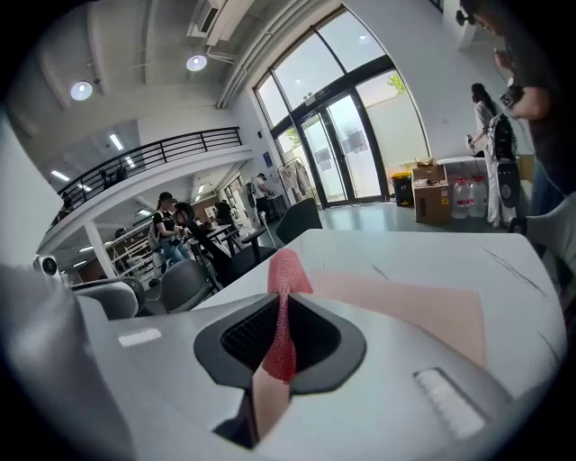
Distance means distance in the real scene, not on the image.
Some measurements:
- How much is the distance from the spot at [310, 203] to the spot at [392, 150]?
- 219 cm.
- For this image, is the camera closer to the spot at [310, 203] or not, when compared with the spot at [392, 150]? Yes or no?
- Yes.
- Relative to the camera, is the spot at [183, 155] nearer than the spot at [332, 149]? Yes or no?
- No.
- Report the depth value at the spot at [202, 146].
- 339 cm.
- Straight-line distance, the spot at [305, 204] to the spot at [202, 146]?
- 420 cm.
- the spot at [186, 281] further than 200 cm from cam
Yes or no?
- No.
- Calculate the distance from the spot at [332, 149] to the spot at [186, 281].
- 325 cm.
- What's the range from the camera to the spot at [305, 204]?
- 105 cm.
